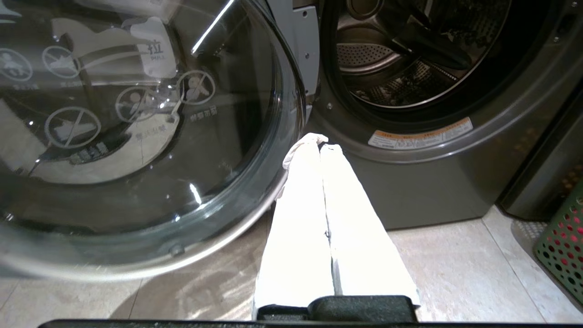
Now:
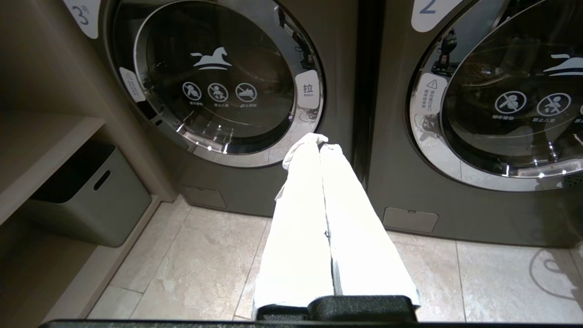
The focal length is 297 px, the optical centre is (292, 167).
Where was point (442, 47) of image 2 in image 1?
out of view
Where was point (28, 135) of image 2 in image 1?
out of view
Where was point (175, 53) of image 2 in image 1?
out of view
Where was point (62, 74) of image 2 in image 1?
out of view
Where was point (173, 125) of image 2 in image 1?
out of view
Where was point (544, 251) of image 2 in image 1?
[462, 225]
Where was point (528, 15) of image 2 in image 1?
out of view
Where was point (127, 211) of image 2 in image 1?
out of view
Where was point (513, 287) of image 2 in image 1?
[443, 271]
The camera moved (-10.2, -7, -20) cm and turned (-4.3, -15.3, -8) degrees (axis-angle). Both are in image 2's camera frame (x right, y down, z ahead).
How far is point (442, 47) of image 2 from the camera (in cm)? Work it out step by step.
In image 1: out of view, so can't triangulate
Depth by eye ≈ 56.0 cm
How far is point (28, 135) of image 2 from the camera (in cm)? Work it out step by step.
In image 1: out of view, so can't triangulate
Depth by eye ≈ 92.7 cm
